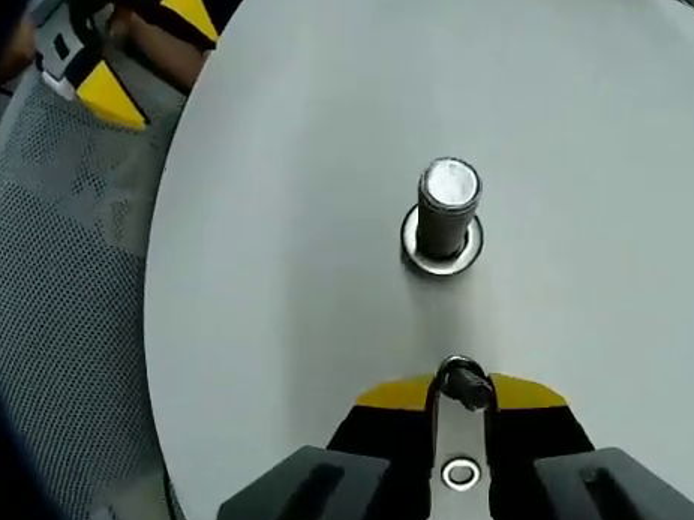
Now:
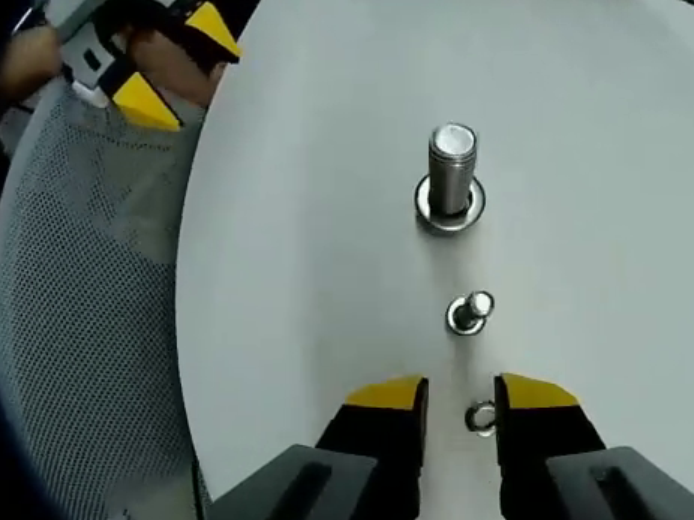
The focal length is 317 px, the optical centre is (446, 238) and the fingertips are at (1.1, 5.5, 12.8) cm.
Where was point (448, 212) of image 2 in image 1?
[439, 254]
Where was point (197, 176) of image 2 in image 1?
[170, 178]
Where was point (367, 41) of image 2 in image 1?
[368, 30]
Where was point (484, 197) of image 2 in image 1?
[482, 235]
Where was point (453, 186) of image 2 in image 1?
[447, 233]
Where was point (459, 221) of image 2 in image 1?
[451, 263]
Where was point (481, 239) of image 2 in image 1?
[476, 280]
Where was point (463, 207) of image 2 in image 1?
[457, 248]
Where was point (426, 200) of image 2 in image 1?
[413, 235]
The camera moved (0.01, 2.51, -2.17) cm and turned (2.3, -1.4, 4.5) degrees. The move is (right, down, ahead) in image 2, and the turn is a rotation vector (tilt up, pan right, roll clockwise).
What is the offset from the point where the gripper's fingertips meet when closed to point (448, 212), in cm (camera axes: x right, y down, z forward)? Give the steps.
Match in image 1: (439, 254)
Lens distortion: small
Corrected for the turn = (439, 254) rotated by (-2.3, 1.4, -4.5) degrees = (449, 267)
Shift in y = 267 − 212 = 55 px
Pixels from centre = 267 − 238 = 29 px
Depth = (focal length × move down − pixels from centre × move ahead) ÷ shift = (317 × 2.51 − 29 × (-2.17)) ÷ 55 = (795.67 − (-62.93)) ÷ 55 = 858.6 ÷ 55 = 15.6 cm
Right of the camera = (x − centre x) × depth ÷ focal length = (448 − 446) × 15.6 ÷ 317 = 0.1 cm
Down from the camera = (y − centre y) × depth ÷ focal length = (212 − 238) × 15.6 ÷ 317 = -1.3 cm
From the fingertips = (right, down, depth) − fingertips = (0.1, -1.3, 15.6) − (1.1, 5.5, 12.8) = (-1.0, -6.8, 2.8) cm
Between the fingers? no
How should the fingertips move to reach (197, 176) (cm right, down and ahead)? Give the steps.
Match in image 1: (170, 178)
Lens distortion: too large to triangulate
Depth ≈ 18.3 cm
Right of the camera ≈ -19.1 cm
Down from the camera ≈ -4.8 cm
From the fingertips = (right, down, depth) − fingertips = (-19.1, -4.8, 18.3) − (1.1, 5.5, 12.8) = (-20.2, -10.3, 5.5) cm
Between the fingers? no
